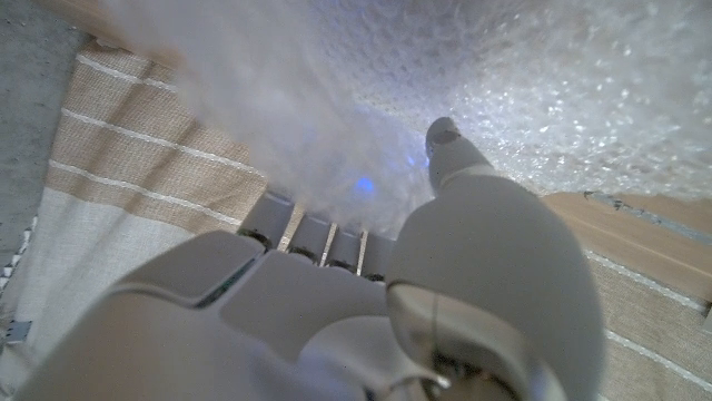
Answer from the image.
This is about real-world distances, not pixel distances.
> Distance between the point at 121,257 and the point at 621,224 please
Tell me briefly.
Straight line: 86.1 centimetres.
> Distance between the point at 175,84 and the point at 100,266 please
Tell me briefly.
Straight line: 42.0 centimetres.
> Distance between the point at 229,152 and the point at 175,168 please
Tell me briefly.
Straight line: 12.8 centimetres.
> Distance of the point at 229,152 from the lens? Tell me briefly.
Roughly 52.3 centimetres from the viewpoint.
